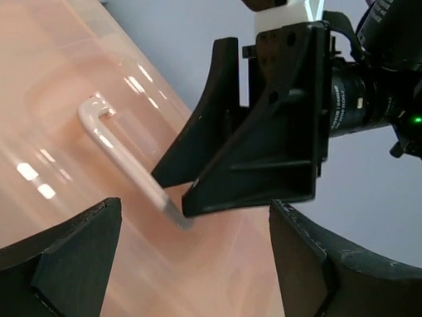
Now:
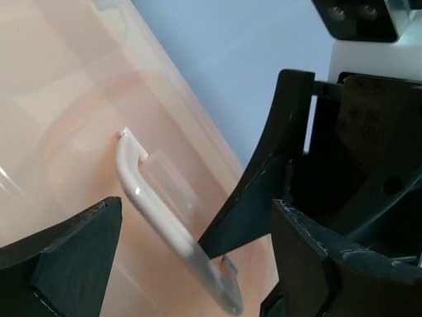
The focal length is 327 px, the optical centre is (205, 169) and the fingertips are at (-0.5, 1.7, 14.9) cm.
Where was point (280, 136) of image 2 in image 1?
[215, 89]
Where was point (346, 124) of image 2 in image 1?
[263, 73]
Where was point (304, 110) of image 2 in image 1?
[232, 68]
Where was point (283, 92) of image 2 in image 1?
[216, 57]
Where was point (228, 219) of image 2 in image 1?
[174, 154]
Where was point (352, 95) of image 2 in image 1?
[261, 47]
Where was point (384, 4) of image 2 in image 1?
out of view
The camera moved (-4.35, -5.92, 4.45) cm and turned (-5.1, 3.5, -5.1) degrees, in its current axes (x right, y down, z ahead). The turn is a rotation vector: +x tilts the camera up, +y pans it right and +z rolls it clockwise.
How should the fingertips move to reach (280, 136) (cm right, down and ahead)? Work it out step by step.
Match in image 1: (215, 89)
Lens distortion: small
Without the rotation = (215, 89) rotated by (5.1, -3.5, 5.1) degrees = (204, 58)
Disparity in y = 58 − 136 = -78 px
Pixels from centre = 58 − 169 = -111 px
Depth = (focal length × move down − pixels from centre × move ahead) / disparity = (327 × (-5.92) − (-111) × 4.45) / (-78) = (-1935.84 − (-493.95)) / (-78) = -1441.89 / (-78) = 18.5 cm
Right of the camera = (x − centre x) × depth / focal length = (280 − 205) × 18.5 / 327 = 4.2 cm
Down from the camera = (y − centre y) × depth / focal length = (136 − 169) × 18.5 / 327 = -1.9 cm
From the fingertips = (right, down, depth) − fingertips = (4.2, -1.9, 18.5) − (-0.5, 1.7, 14.9) = (4.7, -3.6, 3.6) cm
Would the fingertips close on that exact spot? no
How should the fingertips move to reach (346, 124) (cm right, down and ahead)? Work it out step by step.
Match in image 1: (263, 73)
Lens distortion: small
Without the rotation = (263, 73) rotated by (5.1, -3.5, 5.1) degrees = (254, 46)
Disparity in x = 254 − 346 = -92 px
Pixels from centre = 254 − 205 = 49 px
Depth = (focal length × move right − pixels from centre × move ahead) / disparity = (327 × (-4.35) − 49 × 4.45) / (-92) = (-1422.45 − 218.05) / (-92) = -1640.5 / (-92) = 17.8 cm
Right of the camera = (x − centre x) × depth / focal length = (346 − 205) × 17.8 / 327 = 7.7 cm
Down from the camera = (y − centre y) × depth / focal length = (124 − 169) × 17.8 / 327 = -2.4 cm
From the fingertips = (right, down, depth) − fingertips = (7.7, -2.4, 17.8) − (-0.5, 1.7, 14.9) = (8.2, -4.1, 2.9) cm
Would the fingertips close on that exact spot? no
